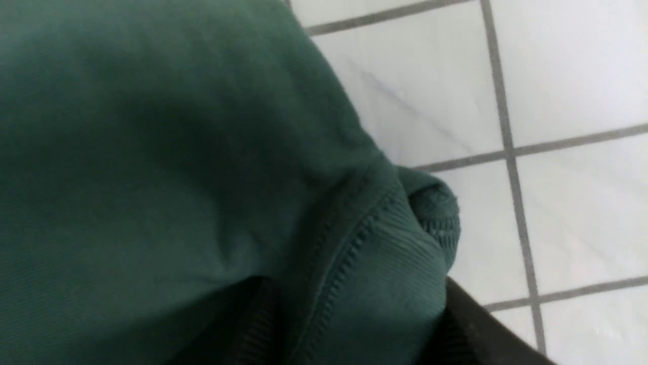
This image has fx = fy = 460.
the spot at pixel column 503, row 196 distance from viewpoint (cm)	14
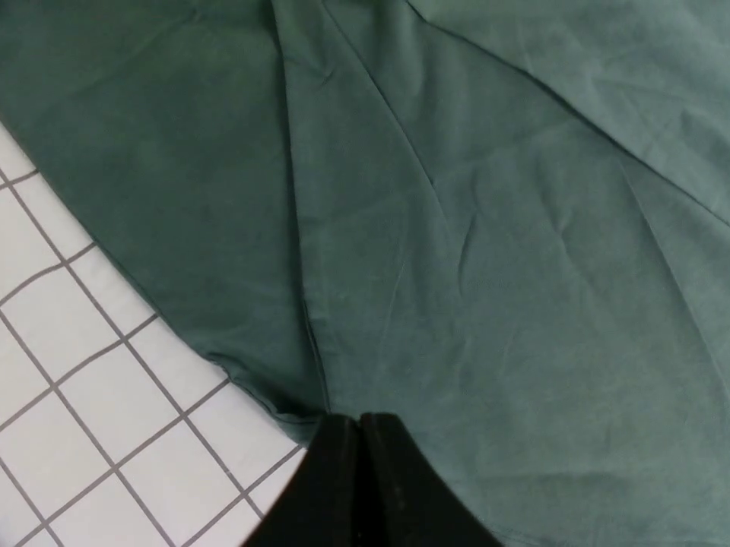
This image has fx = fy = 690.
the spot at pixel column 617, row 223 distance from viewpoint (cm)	39
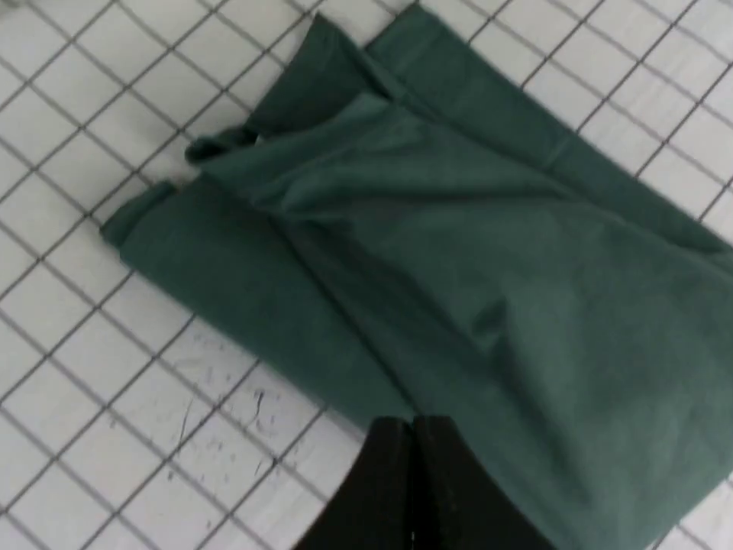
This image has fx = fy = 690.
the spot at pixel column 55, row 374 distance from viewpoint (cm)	36
